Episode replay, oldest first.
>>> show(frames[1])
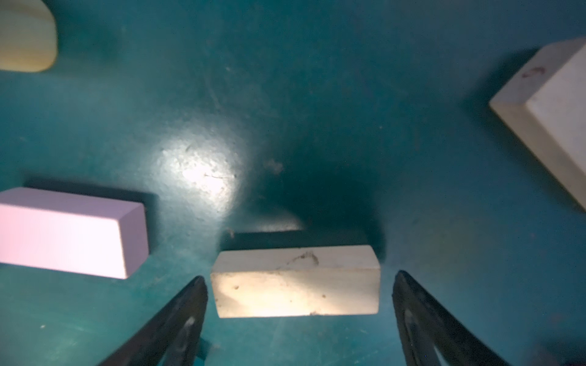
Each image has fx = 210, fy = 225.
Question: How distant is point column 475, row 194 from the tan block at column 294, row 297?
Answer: 91 mm

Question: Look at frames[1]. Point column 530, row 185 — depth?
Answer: 90 mm

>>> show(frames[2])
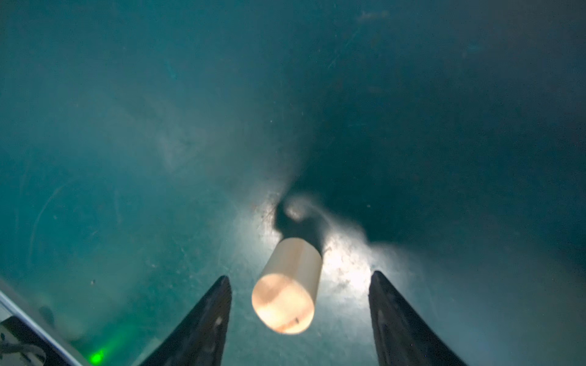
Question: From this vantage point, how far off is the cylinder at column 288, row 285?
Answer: 88 mm

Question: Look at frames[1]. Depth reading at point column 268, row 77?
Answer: 81 mm

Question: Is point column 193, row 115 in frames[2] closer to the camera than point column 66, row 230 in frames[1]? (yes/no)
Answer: no

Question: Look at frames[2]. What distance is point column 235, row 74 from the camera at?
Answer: 107 mm

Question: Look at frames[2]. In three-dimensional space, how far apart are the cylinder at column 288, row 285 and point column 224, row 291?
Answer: 28 mm

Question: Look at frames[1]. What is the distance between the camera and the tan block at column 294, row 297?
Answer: 92 mm

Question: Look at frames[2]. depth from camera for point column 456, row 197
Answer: 93 mm

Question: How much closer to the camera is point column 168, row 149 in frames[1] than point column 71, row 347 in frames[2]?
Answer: 117 mm

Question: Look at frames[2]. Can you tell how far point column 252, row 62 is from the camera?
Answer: 104 mm

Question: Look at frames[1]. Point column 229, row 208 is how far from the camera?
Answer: 98 mm

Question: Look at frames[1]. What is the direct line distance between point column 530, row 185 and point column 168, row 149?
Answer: 159 mm

